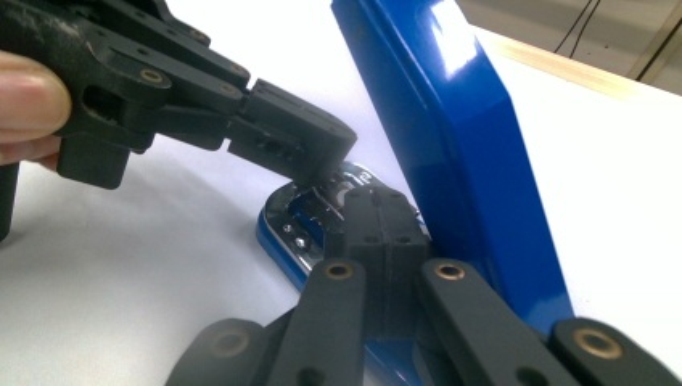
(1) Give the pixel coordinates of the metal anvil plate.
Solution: (309, 213)
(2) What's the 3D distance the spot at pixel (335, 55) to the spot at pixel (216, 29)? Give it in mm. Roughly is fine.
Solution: 110 millimetres
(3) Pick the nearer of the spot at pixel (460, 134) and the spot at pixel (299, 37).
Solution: the spot at pixel (460, 134)
